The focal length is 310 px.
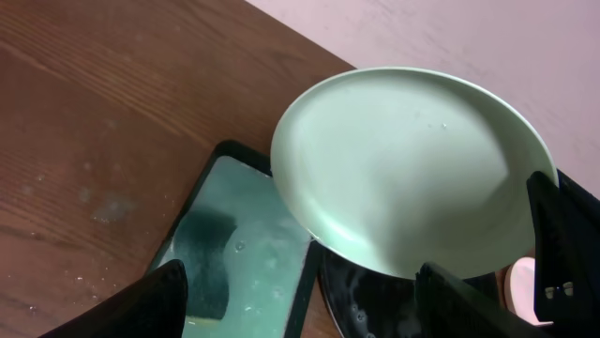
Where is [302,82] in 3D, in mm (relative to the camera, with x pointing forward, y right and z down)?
(582, 0, -166)

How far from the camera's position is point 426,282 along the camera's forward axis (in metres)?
0.091

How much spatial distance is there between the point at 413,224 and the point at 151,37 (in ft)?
1.581

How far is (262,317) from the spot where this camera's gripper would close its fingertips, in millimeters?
317

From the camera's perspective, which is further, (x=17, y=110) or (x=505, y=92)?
(x=505, y=92)

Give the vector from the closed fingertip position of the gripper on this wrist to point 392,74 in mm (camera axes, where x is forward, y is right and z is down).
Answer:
(83, 54, -89)

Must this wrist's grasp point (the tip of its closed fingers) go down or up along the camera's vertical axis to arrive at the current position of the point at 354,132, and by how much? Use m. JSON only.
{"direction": "up", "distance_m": 0.060}

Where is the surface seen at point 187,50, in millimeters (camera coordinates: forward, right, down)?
(501, -190, -197)

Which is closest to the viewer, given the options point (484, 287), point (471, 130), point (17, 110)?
point (471, 130)

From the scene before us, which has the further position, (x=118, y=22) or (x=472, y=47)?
(x=472, y=47)

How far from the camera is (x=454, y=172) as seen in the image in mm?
206

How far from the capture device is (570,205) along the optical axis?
14.5 cm

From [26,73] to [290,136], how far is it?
38.3 cm

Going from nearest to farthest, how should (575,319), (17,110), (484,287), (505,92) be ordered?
(575,319)
(17,110)
(484,287)
(505,92)

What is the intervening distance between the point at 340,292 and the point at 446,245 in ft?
0.765

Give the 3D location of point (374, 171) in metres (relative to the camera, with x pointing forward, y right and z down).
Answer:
(0.236, 0.056, 0.002)

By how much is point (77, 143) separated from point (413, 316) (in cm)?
52.5

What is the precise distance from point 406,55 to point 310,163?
0.478 meters

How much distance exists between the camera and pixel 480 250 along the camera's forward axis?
0.707 ft

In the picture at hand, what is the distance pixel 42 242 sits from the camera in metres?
0.317

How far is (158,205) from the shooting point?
38.1 cm

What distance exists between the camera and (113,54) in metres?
0.443

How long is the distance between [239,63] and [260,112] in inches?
4.06

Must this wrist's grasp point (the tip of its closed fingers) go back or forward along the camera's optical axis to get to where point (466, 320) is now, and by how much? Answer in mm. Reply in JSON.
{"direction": "back", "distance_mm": 26}

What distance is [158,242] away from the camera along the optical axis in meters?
0.364

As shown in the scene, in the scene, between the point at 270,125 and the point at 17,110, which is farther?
the point at 270,125

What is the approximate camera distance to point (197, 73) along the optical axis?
1.610 feet
